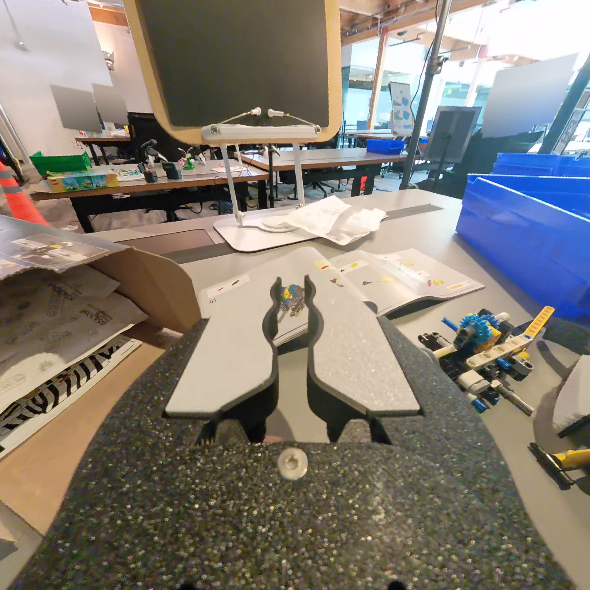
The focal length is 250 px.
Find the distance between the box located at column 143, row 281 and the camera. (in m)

The depth is 0.217 metres.

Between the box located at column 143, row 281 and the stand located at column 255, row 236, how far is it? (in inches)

Estimated: 9.9 inches.

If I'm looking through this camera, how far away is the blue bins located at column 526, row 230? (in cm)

I'd estimate 31.4 centimetres.

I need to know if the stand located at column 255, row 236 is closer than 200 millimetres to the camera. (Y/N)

N

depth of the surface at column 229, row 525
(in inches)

Roughly 1.6 inches from the viewpoint.

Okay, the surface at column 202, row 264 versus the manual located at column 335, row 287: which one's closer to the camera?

The manual located at column 335, row 287 is closest.

